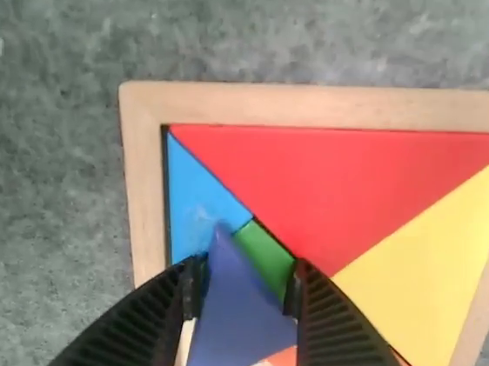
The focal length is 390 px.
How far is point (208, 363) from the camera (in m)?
0.13
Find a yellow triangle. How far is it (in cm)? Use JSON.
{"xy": [412, 284], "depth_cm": 13.2}
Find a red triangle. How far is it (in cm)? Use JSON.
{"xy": [330, 190], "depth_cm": 11.9}
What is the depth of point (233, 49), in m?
0.11
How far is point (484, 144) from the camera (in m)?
0.11
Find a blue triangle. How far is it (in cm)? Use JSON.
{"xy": [241, 329], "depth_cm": 12.6}
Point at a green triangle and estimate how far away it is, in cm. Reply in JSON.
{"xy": [271, 260], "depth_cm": 12.7}
